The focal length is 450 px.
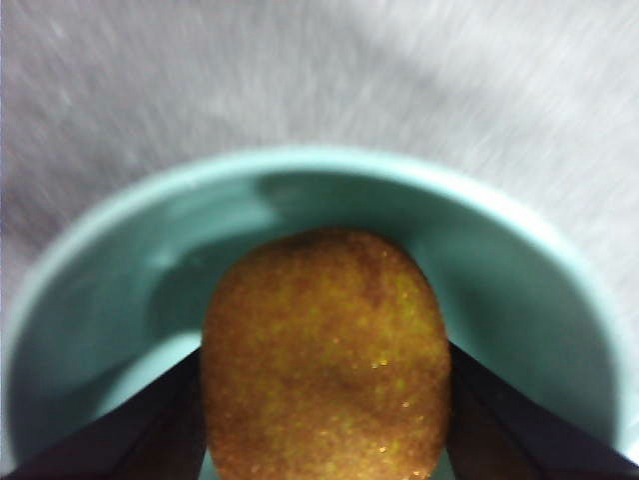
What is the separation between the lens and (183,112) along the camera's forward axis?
12.5 centimetres

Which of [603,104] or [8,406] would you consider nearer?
[8,406]

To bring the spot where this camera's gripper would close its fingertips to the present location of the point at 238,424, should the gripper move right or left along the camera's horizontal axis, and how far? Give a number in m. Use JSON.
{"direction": "left", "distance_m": 0.018}

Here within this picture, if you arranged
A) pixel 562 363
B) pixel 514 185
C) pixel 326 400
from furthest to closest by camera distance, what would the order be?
pixel 514 185 > pixel 562 363 > pixel 326 400

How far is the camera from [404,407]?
83mm

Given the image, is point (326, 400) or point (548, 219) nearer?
point (326, 400)

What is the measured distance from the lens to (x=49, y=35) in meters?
0.119

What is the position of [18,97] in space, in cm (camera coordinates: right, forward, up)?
(-8.4, 12.4, 3.9)

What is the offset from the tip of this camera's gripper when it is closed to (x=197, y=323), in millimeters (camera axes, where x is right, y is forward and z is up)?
(-41, 18, 4)

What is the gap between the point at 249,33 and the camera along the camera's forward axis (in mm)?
118

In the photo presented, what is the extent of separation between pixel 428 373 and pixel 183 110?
0.093 meters

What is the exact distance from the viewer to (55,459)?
0.233ft

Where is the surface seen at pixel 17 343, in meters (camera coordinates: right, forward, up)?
(-0.061, 0.090, -0.020)

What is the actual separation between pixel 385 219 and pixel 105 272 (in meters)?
0.068

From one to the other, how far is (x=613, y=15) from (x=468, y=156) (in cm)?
4.9

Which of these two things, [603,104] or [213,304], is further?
[603,104]

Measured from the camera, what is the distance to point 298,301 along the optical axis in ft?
0.279

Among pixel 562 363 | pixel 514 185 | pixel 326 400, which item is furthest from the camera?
pixel 514 185

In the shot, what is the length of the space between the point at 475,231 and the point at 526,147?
0.033 m

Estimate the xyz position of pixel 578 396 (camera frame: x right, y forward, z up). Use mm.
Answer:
(56, 101, -34)

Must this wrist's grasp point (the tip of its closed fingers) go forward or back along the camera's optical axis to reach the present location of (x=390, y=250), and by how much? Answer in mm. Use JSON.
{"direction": "back", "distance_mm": 26}

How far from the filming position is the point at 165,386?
95 mm

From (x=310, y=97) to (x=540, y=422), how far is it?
0.093 metres

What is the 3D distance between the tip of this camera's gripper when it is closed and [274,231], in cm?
3.6

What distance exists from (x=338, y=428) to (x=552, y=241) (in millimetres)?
90

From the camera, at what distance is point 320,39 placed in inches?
4.66

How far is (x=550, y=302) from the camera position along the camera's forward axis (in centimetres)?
11.0
